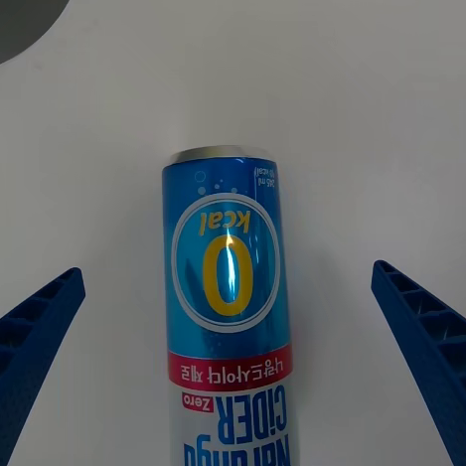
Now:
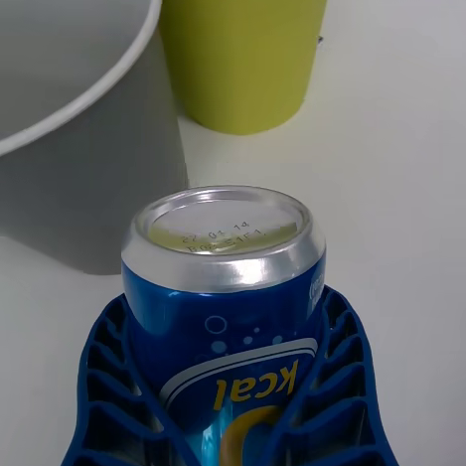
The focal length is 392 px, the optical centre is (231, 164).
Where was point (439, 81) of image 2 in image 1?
out of view
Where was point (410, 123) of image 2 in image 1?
out of view
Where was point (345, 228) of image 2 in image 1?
out of view
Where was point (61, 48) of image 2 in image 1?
out of view
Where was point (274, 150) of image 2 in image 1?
out of view
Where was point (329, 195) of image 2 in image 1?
out of view
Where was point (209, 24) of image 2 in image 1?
out of view
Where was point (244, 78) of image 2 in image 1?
out of view
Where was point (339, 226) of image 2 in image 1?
out of view
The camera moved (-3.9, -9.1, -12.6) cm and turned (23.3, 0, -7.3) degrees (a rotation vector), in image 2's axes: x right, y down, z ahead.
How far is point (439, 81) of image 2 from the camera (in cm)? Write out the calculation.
Match in image 1: out of view, so can't triangulate
Depth ≈ 48.4 cm
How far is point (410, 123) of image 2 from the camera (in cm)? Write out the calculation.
Match in image 1: out of view, so can't triangulate
Depth ≈ 45.1 cm
